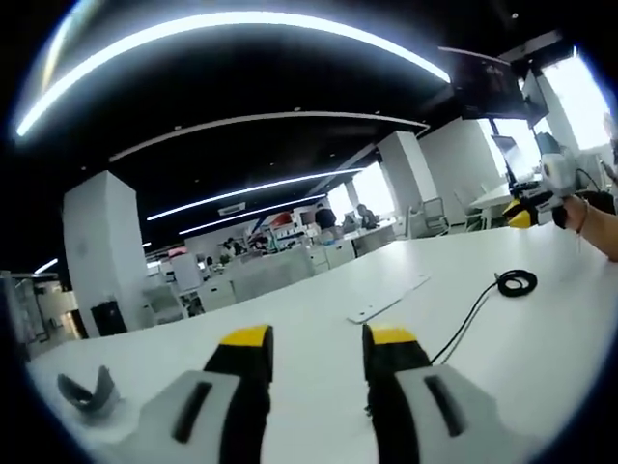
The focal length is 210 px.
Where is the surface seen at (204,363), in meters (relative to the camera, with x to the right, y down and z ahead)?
(-0.252, 0.305, 0.344)

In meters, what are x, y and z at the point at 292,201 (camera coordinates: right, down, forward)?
(-0.600, -0.814, 5.529)

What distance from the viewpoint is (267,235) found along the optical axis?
5040mm

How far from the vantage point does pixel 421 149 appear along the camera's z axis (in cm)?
475.4

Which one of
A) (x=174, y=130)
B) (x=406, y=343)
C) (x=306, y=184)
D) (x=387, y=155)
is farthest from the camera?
(x=306, y=184)

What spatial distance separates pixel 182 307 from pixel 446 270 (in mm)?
2423

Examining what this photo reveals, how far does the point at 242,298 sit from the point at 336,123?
347.1 centimetres

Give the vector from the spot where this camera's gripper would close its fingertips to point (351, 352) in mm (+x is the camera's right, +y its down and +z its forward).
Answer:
(66, 156, 176)

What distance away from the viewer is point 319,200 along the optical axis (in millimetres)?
5707

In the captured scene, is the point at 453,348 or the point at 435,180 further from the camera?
the point at 435,180

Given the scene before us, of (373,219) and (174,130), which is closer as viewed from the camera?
(174,130)

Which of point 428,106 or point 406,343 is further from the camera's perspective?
point 428,106

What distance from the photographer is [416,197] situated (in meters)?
4.11

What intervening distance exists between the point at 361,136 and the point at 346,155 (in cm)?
89.1

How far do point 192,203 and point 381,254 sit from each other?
462.5 cm

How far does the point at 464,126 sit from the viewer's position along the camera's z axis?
11.029ft

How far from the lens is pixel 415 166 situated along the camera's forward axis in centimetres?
408.9

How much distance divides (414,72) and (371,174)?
3.54 metres

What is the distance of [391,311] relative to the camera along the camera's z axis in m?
0.40

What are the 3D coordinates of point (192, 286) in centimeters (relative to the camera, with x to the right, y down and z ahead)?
(-138.4, 63.0, 196.8)

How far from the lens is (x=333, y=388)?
220 mm

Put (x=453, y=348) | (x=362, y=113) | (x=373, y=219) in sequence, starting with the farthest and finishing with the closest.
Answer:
(x=373, y=219), (x=362, y=113), (x=453, y=348)

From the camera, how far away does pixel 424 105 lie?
3261 millimetres

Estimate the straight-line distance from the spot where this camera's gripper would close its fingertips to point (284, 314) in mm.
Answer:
514

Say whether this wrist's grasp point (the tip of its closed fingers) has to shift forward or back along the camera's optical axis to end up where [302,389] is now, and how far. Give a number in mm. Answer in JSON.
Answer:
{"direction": "forward", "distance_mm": 108}

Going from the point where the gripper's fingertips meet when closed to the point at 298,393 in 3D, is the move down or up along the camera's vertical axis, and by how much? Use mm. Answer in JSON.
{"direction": "down", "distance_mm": 181}

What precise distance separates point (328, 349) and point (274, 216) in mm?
5195
